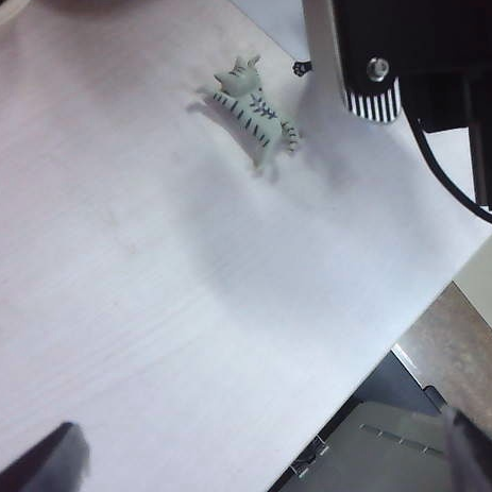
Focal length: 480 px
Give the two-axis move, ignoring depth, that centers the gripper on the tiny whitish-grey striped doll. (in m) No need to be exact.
left 0.03 meters, up 0.02 meters
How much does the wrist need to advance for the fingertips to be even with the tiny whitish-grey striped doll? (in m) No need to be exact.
about 0.20 meters
